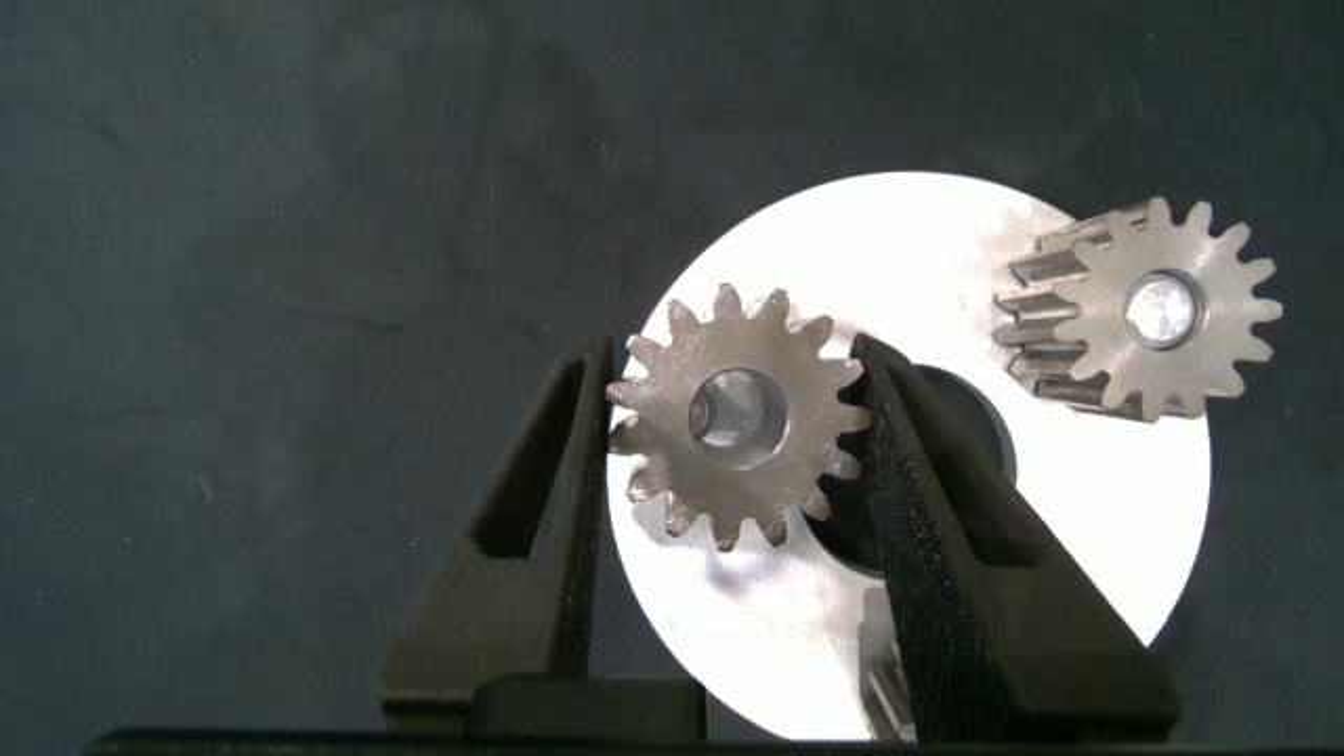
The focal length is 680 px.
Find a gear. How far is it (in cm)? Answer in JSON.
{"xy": [740, 458], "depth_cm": 10.9}
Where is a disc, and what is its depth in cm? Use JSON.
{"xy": [885, 248], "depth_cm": 15.5}
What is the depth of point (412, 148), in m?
0.164
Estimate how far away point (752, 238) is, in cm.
15.5
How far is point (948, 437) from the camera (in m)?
0.096
